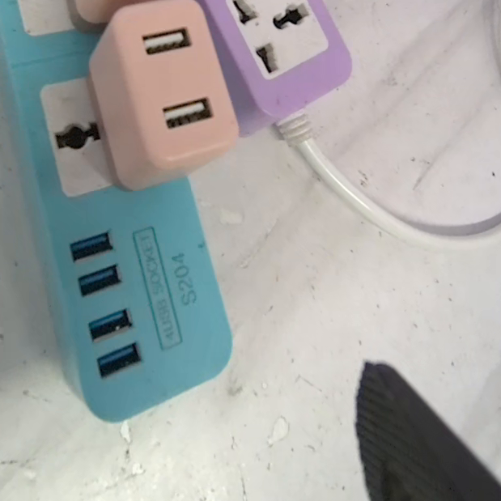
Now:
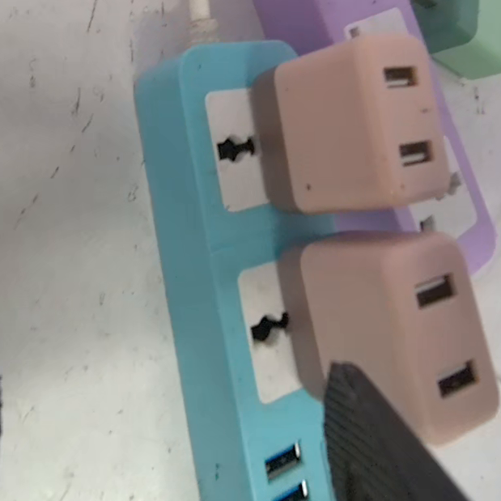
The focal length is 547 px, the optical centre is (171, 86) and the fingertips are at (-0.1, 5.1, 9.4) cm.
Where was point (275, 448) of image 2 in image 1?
[82, 235]
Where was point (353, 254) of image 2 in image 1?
[106, 33]
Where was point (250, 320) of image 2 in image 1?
[54, 126]
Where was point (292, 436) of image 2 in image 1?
[102, 227]
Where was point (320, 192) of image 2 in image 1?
out of view
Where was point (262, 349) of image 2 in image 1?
[67, 151]
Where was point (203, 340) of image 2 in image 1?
[19, 151]
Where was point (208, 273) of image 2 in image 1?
[11, 87]
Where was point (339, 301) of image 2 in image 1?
[106, 81]
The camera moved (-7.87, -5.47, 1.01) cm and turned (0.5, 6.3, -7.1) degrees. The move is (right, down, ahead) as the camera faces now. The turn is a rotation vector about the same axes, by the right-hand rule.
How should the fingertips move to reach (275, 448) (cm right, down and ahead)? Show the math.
Match in image 1: (82, 235)
Lens distortion: small
With the camera's turn undone = (82, 235) rotated by (-0.5, -6.3, 7.1) degrees = (0, 228)
Disparity in x = 0 - 275 = -275 px
Pixels from centre = 0 - 171 = -171 px
Depth = (focal length * move right - pixels from centre * move ahead) / disparity = (547 * (-7.87) - (-171) * 1.01) / (-275) = (-4304.89 - (-172.71)) / (-275) = -4132.18 / (-275) = 15.0 cm
Right of the camera ≈ 2.9 cm
Down from the camera ≈ 9.3 cm
From the fingertips = (right, down, depth) - fingertips = (2.9, 9.3, 15.0) - (-0.1, 5.1, 9.4) = (3.0, 4.2, 5.6) cm
Between the fingers? no
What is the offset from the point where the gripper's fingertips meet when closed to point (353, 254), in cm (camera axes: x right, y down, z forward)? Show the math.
Match in image 1: (106, 33)
Lens distortion: small
With the camera's turn undone = (106, 33) rotated by (-0.5, -6.3, 7.1) degrees = (51, 25)
Disparity in x = 51 - 353 = -302 px
Pixels from centre = 51 - 171 = -120 px
Depth = (focal length * move right - pixels from centre * move ahead) / disparity = (547 * (-7.87) - (-120) * 1.01) / (-302) = (-4304.89 - (-121.2)) / (-302) = -4183.69 / (-302) = 13.9 cm
Right of the camera ≈ 4.6 cm
Down from the camera ≈ 4.0 cm
From the fingertips = (right, down, depth) - fingertips = (4.6, 4.0, 13.9) - (-0.1, 5.1, 9.4) = (4.7, -1.1, 4.5) cm
Between the fingers? no
